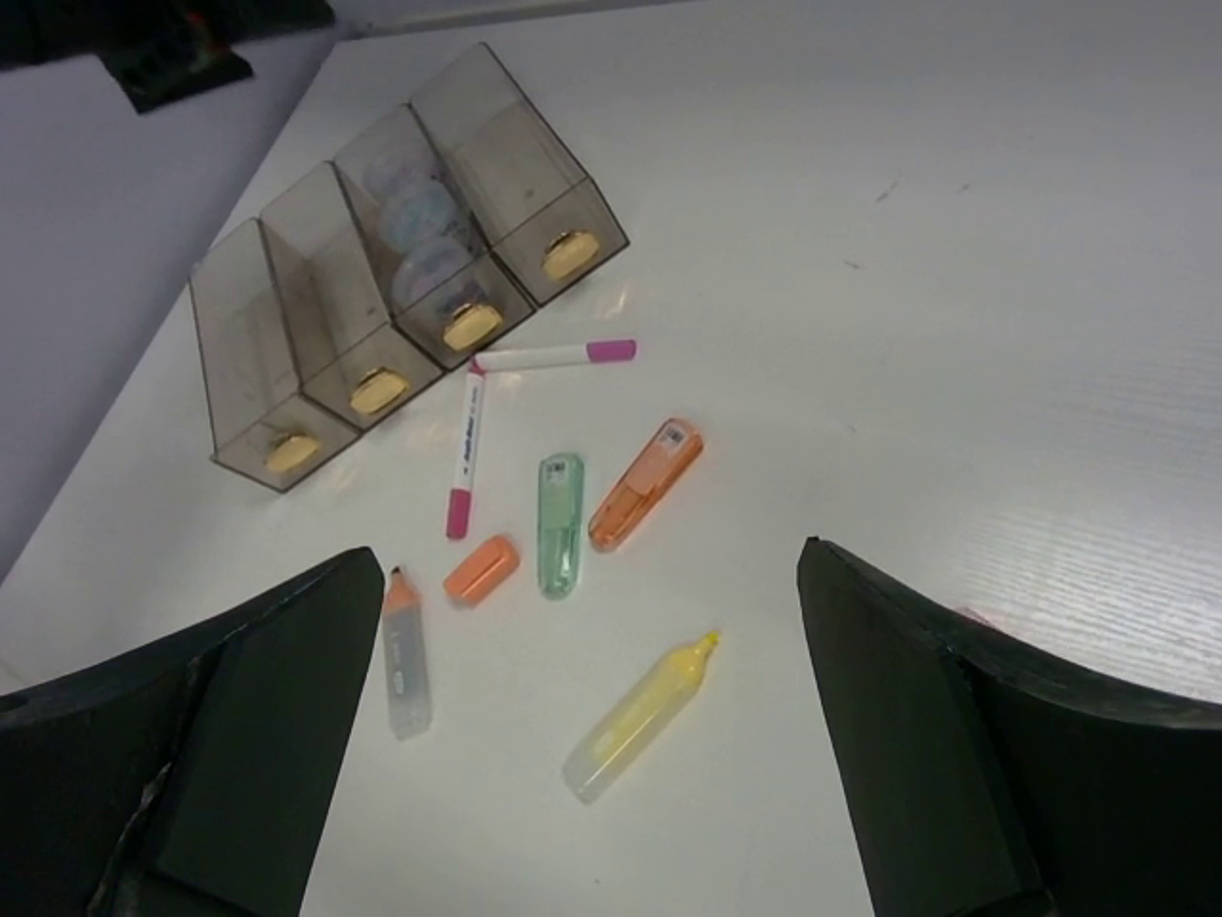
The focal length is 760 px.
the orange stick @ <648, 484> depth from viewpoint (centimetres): 42.0
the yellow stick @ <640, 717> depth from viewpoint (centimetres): 36.7
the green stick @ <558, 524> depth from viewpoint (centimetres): 43.4
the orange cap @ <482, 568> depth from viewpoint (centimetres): 43.9
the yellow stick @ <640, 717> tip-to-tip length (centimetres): 10.5
